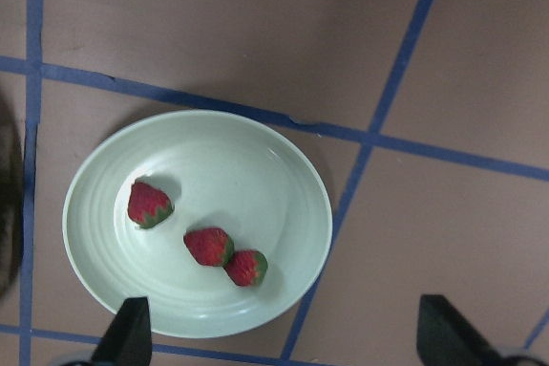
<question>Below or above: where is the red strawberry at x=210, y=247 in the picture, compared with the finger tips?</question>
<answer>In the picture, the red strawberry at x=210, y=247 is above the finger tips.</answer>
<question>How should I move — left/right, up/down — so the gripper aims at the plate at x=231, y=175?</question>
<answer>Needs 3.0 centimetres to the left and 1.9 centimetres up to point at the plate.</answer>
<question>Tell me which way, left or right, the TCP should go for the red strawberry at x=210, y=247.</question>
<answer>I'm going with left.</answer>
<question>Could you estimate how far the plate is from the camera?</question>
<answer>Estimated at 33.3 centimetres.</answer>
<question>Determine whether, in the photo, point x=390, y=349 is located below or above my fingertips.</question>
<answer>Point x=390, y=349 appears below the fingertips in the photo.</answer>
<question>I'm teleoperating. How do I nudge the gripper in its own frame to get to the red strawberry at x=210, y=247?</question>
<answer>In the end effector's own frame, reaching the red strawberry at x=210, y=247 takes a move of 4.6 centimetres to the left, 3.3 centimetres down and 17.1 centimetres forward.</answer>
